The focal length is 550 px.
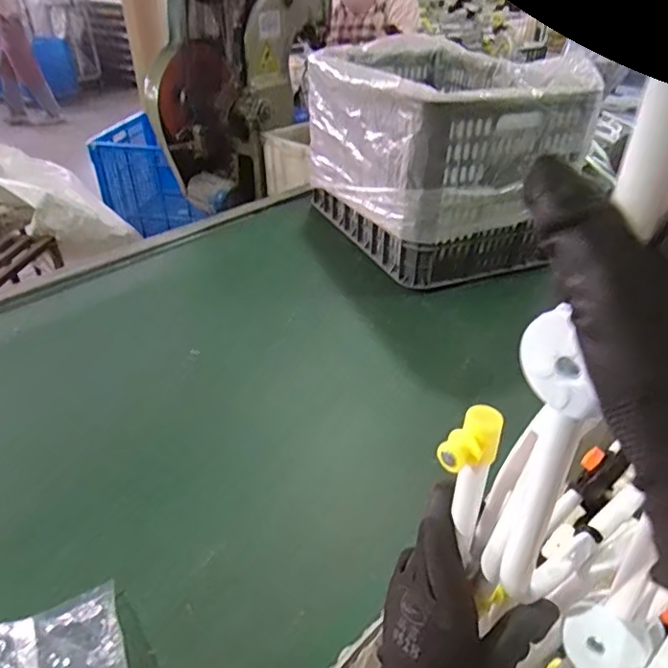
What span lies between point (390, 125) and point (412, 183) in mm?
123

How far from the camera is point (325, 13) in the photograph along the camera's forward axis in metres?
2.17

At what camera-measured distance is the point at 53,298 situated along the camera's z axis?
1.16m

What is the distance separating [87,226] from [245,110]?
0.68 metres

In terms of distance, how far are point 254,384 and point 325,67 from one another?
76.6 cm

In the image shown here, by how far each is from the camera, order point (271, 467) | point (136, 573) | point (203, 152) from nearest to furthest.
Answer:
point (136, 573) → point (271, 467) → point (203, 152)

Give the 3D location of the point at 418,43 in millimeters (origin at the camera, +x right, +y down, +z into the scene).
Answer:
(234, -800, 1520)

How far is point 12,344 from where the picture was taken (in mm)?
1032

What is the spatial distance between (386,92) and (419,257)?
1.073 ft

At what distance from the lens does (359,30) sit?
2361 millimetres

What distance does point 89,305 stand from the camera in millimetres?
1142

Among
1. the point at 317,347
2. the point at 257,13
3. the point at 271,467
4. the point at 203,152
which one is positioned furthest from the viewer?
the point at 203,152

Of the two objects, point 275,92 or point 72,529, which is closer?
point 72,529

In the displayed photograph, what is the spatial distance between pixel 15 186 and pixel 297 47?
115.3 centimetres

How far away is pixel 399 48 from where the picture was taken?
1.50 metres

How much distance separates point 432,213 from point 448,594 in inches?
34.21

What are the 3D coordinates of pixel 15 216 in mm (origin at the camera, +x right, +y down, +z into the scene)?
(-1058, -391, 1833)

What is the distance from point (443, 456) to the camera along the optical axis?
29.1 centimetres

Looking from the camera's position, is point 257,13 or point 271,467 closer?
point 271,467

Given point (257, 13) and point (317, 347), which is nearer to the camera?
point (317, 347)

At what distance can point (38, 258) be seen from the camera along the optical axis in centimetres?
171.2

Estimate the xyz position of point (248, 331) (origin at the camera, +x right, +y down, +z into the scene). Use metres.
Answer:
(-0.167, -0.005, 1.073)

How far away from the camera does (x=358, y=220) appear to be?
4.450ft
